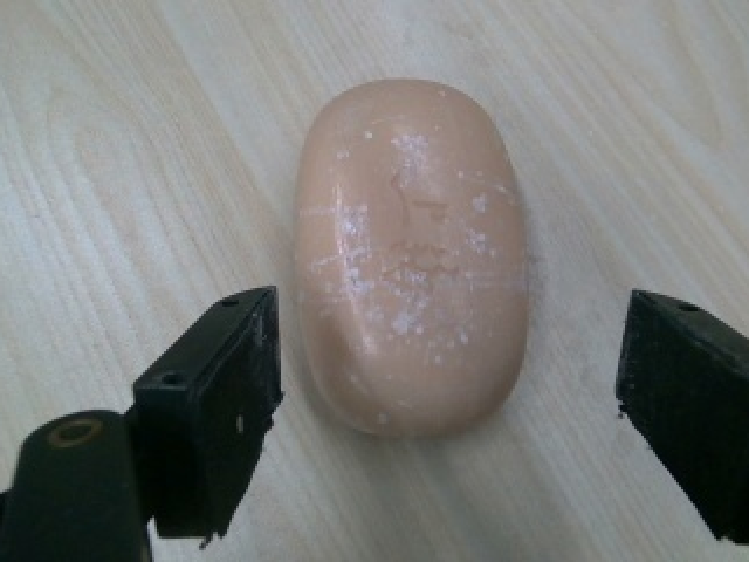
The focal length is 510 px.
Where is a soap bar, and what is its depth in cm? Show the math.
Pixel: (413, 240)
Endpoints: (411, 80), (411, 434)
Apparent size = 434 - 80 = 354 px
Physical size ≈ 8.8 cm
Distance from the camera = focal length · physical size / apparent size = 510 · 8.8 / 354 = 12.7 cm
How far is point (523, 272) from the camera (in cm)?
12.5
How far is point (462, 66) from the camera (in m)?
0.157
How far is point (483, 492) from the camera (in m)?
0.138
